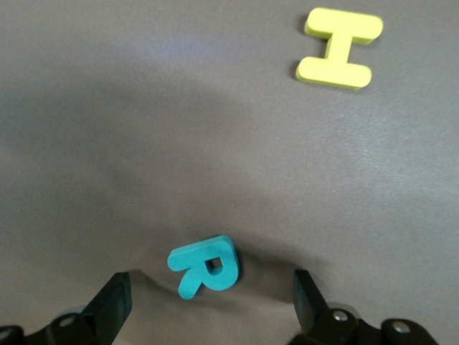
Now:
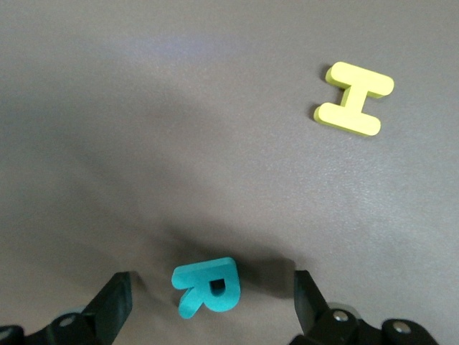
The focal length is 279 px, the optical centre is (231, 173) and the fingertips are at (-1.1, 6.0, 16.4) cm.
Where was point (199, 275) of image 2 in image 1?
[195, 255]
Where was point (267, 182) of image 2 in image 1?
[254, 153]
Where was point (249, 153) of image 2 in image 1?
[231, 124]
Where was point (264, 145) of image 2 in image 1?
[246, 114]
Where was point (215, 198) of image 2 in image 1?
[206, 177]
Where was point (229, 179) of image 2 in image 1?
[215, 154]
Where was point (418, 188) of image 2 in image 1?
[424, 140]
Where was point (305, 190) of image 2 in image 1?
[296, 156]
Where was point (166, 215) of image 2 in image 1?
[167, 205]
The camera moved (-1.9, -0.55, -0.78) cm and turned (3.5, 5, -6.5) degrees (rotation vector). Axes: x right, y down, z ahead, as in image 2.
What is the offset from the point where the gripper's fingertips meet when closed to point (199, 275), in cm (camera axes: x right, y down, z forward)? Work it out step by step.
In image 1: (195, 255)
Lens distortion: small
Without the rotation = (195, 255) rotated by (-3.5, -5, 6.5) degrees = (159, 269)
Shift in x = 159 − 199 = -40 px
Pixels from centre = 159 − 231 = -72 px
Depth = (focal length × move right − pixels from centre × move ahead) / shift = (279 × (-1.9) − (-72) × (-0.78)) / (-40) = (-530.1 − 56.16) / (-40) = -586.26 / (-40) = 14.7 cm
Right of the camera = (x − centre x) × depth / focal length = (199 − 231) × 14.7 / 279 = -1.7 cm
Down from the camera = (y − centre y) × depth / focal length = (275 − 173) × 14.7 / 279 = 5.4 cm
Offset = (right, down, depth) − fingertips = (-1.7, 5.4, 14.7) − (-1.1, 6.0, 16.4) = (-0.6, -0.6, -1.7) cm
Between the fingers? yes
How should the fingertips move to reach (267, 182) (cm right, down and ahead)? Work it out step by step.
In image 1: (254, 153)
Lens distortion: small
Without the rotation = (254, 153) rotated by (-3.5, -5, 6.5) degrees = (231, 171)
Shift in x = 231 − 267 = -36 px
Pixels from centre = 231 − 231 = 0 px
Depth = (focal length × move right − pixels from centre × move ahead) / shift = (279 × (-1.9) − 0 × (-0.78)) / (-36) = (-530.1 − 0) / (-36) = -530.1 / (-36) = 14.7 cm
Right of the camera = (x − centre x) × depth / focal length = (267 − 231) × 14.7 / 279 = 1.9 cm
Down from the camera = (y − centre y) × depth / focal length = (182 − 173) × 14.7 / 279 = 0.5 cm
Offset = (right, down, depth) − fingertips = (1.9, 0.5, 14.7) − (-1.1, 6.0, 16.4) = (3.0, -5.5, -1.7) cm
Between the fingers? no
